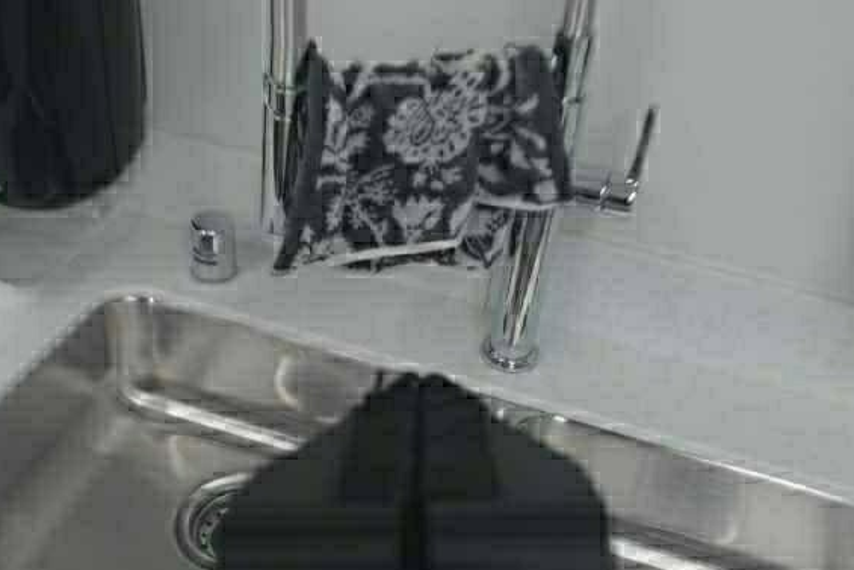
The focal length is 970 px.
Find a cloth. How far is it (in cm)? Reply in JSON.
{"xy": [410, 144], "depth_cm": 61.2}
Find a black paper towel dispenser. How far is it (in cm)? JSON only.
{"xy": [41, 79], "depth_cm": 67.7}
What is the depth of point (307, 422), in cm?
83.5
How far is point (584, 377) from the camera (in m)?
0.788
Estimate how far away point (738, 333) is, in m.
0.789
